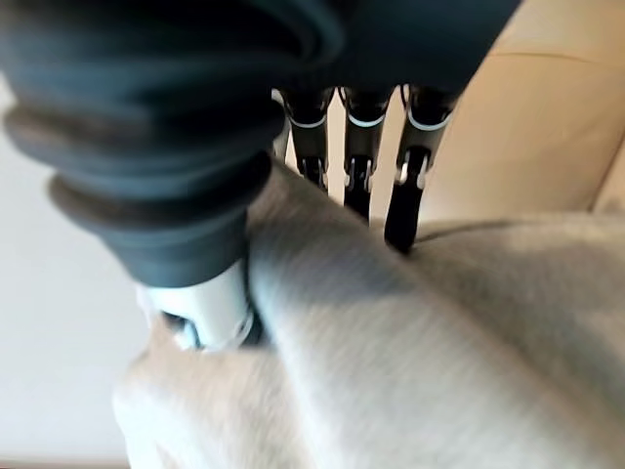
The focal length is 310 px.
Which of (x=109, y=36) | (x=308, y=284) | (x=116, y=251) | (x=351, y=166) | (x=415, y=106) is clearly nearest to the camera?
(x=109, y=36)

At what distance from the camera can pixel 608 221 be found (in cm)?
11.3

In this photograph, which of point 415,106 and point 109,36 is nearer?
point 109,36

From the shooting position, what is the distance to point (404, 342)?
0.283 ft

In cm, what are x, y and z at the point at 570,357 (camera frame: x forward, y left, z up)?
(9.3, -8.2, -3.3)

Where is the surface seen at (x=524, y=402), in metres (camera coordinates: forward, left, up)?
(0.080, -0.058, -0.040)

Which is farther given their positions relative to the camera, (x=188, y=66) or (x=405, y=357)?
(x=405, y=357)

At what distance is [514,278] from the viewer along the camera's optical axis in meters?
0.105

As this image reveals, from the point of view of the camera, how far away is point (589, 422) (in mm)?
79

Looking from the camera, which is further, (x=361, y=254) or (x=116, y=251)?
(x=361, y=254)

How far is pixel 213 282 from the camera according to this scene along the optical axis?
0.266 ft

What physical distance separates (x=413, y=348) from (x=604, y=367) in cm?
5.7

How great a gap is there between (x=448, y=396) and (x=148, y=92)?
0.096 meters

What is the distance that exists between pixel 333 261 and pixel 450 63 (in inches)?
2.17

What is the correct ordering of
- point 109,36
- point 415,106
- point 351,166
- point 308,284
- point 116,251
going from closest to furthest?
1. point 109,36
2. point 116,251
3. point 308,284
4. point 415,106
5. point 351,166

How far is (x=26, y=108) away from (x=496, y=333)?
0.411 ft

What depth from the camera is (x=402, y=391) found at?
8.5cm

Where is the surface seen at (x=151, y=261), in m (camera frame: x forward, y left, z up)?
(0.068, 0.033, -0.003)

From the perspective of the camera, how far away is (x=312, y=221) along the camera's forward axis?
0.096 m

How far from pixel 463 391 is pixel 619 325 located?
0.179ft

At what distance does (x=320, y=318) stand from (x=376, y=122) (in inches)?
3.33

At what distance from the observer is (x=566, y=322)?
0.320ft

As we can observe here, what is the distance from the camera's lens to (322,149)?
0.490 feet
